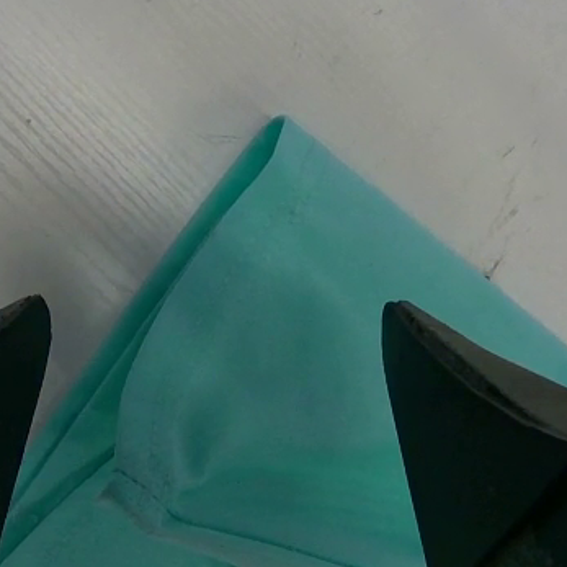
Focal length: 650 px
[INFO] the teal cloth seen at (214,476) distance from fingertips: 7.1 centimeters
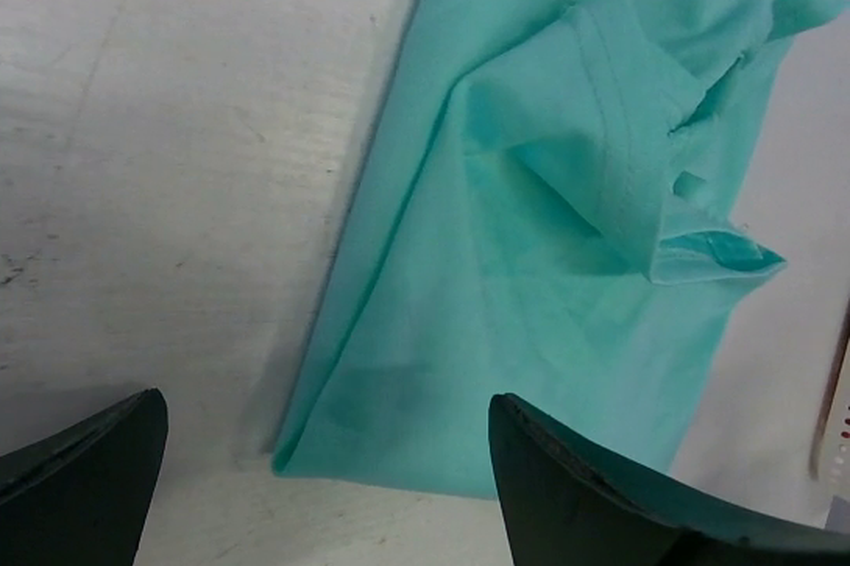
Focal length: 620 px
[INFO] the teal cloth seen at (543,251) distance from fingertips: 10.8 centimeters
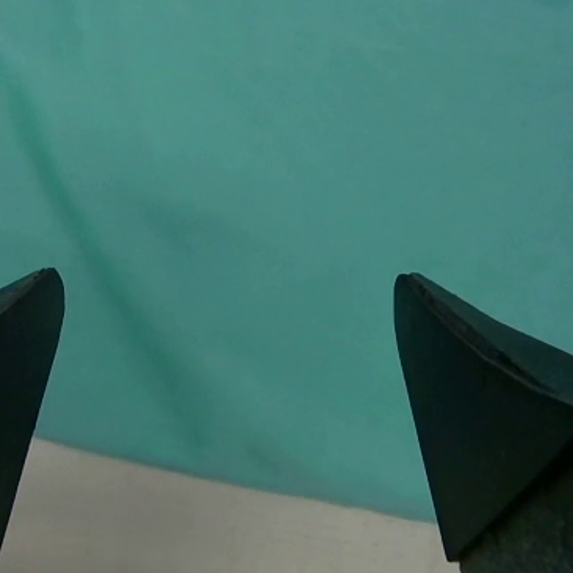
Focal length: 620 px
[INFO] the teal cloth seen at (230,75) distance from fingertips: 20.3 centimeters
